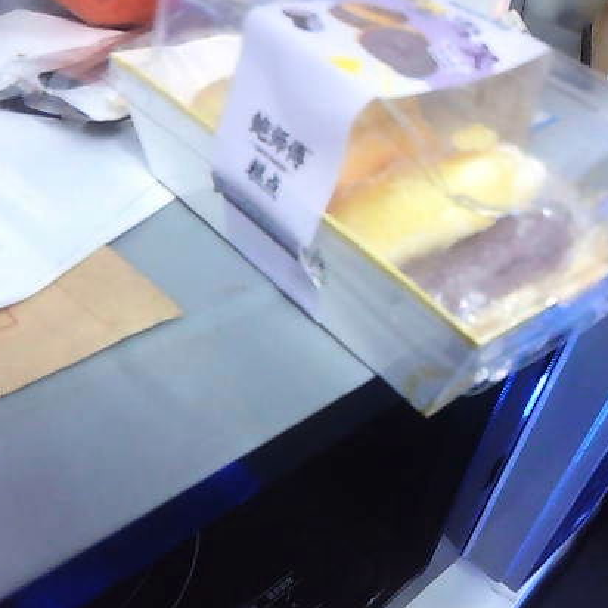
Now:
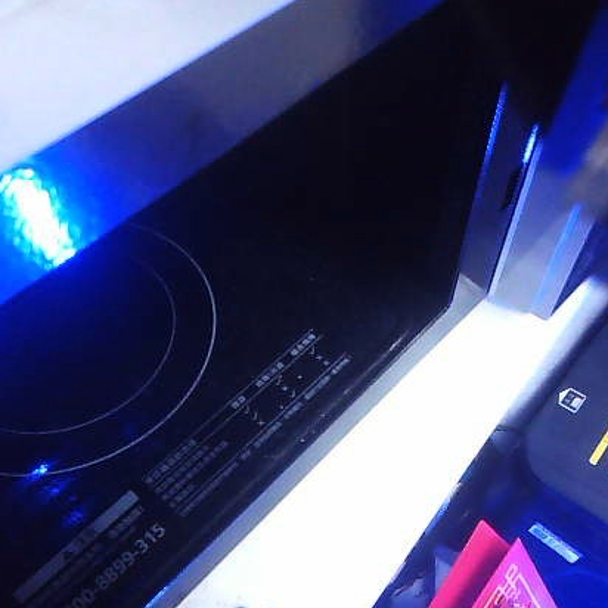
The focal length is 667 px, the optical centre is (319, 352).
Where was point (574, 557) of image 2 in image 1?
out of view
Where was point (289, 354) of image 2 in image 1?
[265, 598]
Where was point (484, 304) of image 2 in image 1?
[458, 565]
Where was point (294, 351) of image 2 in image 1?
[270, 595]
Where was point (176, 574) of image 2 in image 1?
out of view
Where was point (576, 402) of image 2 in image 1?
out of view
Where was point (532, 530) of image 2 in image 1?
out of view
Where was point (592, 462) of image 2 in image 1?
out of view
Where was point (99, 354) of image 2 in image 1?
hidden
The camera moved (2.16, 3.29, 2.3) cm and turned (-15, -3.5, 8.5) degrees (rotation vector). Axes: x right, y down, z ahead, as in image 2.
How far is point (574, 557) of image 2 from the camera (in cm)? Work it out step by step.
Same point in image 1: out of view, so can't triangulate
Depth ≈ 66.5 cm
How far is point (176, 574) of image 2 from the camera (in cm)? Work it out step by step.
Same point in image 1: out of view, so can't triangulate
Depth ≈ 28.8 cm
